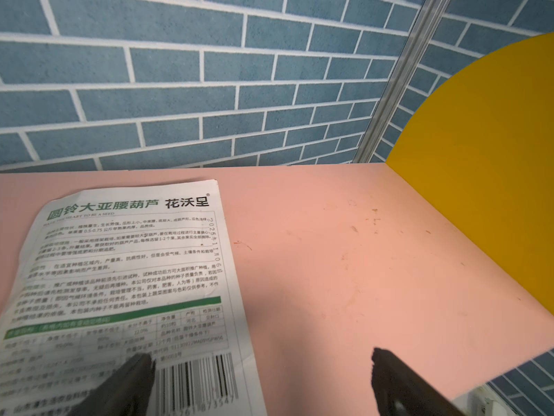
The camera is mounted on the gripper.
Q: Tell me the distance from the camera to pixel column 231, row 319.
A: It's roughly 12.0 cm from the lens.
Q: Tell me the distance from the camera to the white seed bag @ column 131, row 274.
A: It's roughly 12.4 cm from the lens.
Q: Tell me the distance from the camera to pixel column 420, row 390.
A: It's roughly 6.8 cm from the lens.
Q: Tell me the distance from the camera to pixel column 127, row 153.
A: It's roughly 33.1 cm from the lens.
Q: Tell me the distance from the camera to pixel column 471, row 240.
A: It's roughly 21.8 cm from the lens.
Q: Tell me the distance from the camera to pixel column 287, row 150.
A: It's roughly 52.9 cm from the lens.
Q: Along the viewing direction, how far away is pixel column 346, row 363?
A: It's roughly 11.9 cm from the lens.
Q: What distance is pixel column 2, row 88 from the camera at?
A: 22.5 cm or so.
